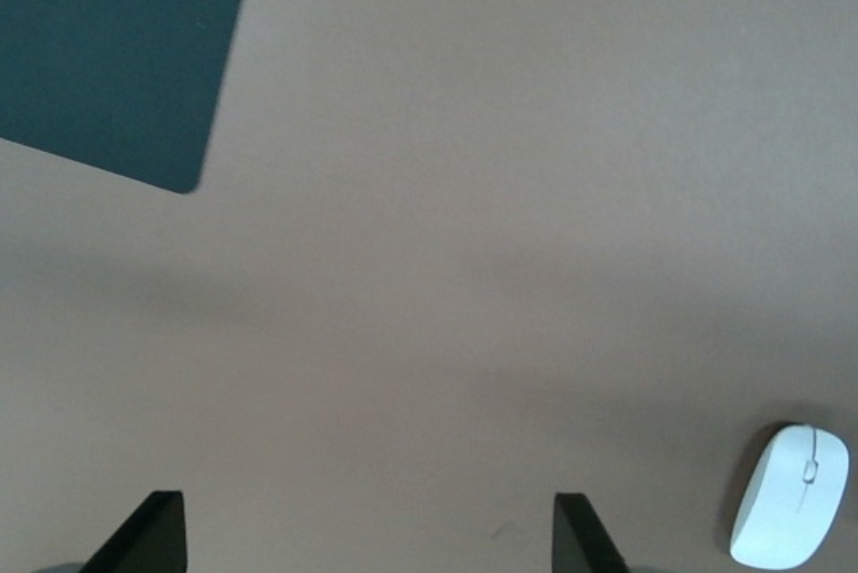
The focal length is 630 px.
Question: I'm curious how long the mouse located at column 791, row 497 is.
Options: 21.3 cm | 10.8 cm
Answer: 10.8 cm

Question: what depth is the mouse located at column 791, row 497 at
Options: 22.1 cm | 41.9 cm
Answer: 41.9 cm

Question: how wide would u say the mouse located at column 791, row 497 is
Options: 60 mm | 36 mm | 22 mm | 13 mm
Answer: 60 mm

